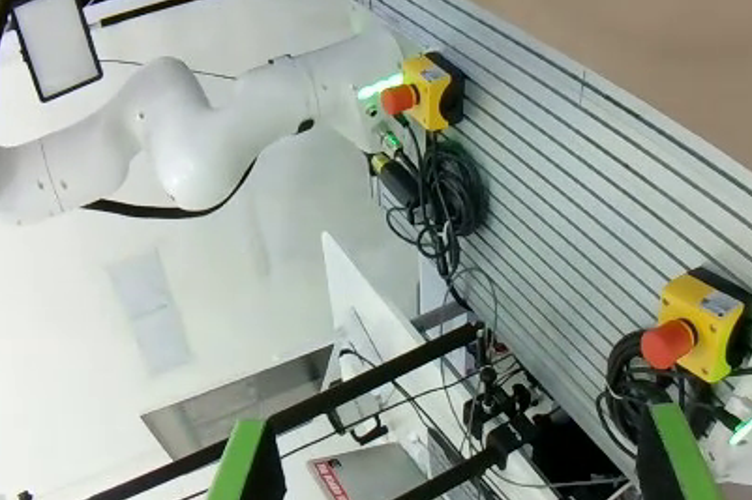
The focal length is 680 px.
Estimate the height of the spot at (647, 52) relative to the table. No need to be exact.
0cm
